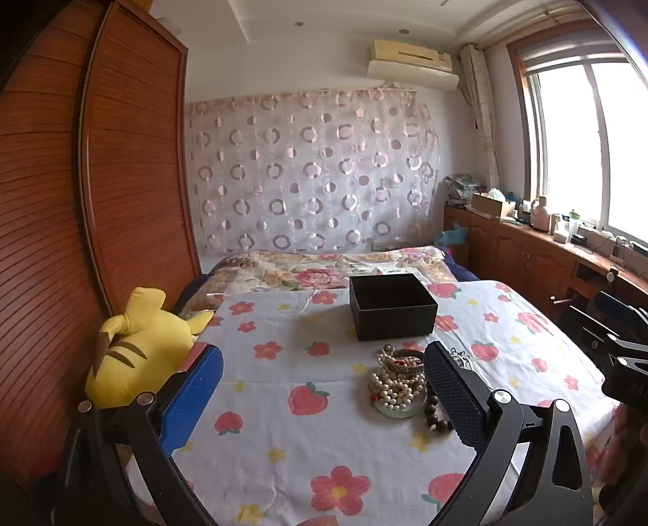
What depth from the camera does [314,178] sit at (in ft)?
6.66

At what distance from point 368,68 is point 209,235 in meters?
2.09

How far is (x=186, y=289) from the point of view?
3.686ft

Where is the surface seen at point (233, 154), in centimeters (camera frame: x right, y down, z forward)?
(-79.0, -105.0, 188.8)

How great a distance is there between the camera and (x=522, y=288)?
1242 millimetres

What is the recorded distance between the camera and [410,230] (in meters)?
2.23

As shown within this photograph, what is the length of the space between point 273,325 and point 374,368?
19.6cm

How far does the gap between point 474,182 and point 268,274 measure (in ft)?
6.71

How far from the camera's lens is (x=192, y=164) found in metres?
1.87

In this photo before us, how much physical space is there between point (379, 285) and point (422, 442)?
1.009 feet

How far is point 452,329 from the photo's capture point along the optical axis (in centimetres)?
37.8

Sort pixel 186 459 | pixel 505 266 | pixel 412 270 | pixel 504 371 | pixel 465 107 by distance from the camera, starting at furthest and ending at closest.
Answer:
pixel 465 107 → pixel 505 266 → pixel 412 270 → pixel 504 371 → pixel 186 459

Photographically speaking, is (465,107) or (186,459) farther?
(465,107)

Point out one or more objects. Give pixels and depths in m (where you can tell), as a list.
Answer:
- open black box (391, 306)
- yellow plush toy (140, 347): 0.487 m
- pearl strand (395, 391)

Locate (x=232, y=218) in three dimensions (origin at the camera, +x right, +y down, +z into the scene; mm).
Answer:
(-823, -511, 2108)

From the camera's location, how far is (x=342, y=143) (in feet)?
6.32

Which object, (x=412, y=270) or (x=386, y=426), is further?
(x=412, y=270)

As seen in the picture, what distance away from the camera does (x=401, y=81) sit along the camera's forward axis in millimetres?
1702
